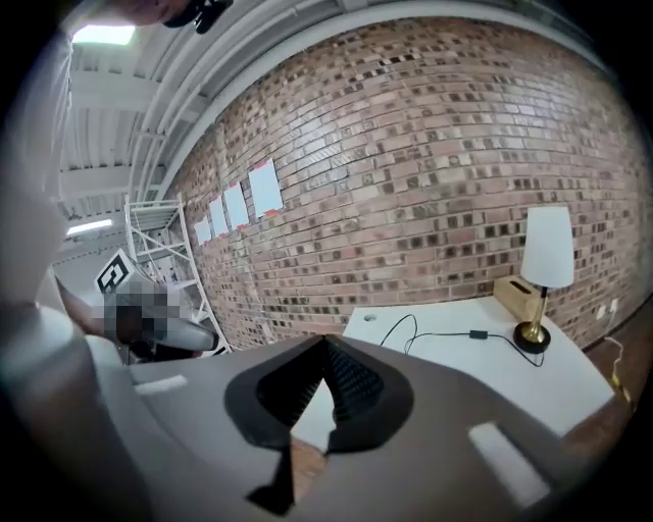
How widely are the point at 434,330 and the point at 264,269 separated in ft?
3.131

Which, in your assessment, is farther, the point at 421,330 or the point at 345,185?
the point at 345,185

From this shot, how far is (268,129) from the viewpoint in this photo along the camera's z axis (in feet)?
2.364

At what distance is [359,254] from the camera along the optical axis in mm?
697

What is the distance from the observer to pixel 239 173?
87.9 cm

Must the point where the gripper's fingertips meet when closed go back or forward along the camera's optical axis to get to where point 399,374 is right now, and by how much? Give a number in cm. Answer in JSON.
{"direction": "back", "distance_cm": 4.8}

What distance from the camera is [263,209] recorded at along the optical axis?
0.857 m

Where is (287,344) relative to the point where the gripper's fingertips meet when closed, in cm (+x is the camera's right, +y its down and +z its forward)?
(-1.9, 0.6, -0.9)

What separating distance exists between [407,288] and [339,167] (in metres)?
0.625

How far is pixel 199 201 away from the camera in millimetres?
1153

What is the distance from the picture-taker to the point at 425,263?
1.925ft

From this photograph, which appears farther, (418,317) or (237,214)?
(237,214)

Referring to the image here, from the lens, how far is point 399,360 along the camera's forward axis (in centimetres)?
7.3

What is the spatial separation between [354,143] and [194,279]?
1.921 meters

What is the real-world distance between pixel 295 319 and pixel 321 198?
0.759 m

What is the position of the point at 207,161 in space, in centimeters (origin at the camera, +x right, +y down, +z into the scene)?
(-100.5, -83.0, 99.9)

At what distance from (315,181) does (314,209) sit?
5.27 inches

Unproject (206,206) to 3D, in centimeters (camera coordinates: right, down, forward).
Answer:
(-103.1, -45.4, 111.2)

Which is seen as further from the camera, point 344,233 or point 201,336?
point 344,233

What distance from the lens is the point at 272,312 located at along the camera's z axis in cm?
104.2

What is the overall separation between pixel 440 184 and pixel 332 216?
484mm

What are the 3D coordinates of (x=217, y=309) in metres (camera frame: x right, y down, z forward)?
(-1.171, 0.557, 1.441)

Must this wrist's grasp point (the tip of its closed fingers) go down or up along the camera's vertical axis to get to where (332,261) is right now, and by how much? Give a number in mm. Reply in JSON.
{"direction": "up", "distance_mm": 38}

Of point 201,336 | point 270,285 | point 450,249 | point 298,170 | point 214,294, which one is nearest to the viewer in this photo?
point 201,336

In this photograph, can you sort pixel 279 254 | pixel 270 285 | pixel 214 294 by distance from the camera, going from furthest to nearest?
pixel 214 294 → pixel 270 285 → pixel 279 254

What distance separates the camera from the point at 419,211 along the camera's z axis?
1.813 ft

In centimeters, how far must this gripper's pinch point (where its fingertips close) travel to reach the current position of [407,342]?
49.8
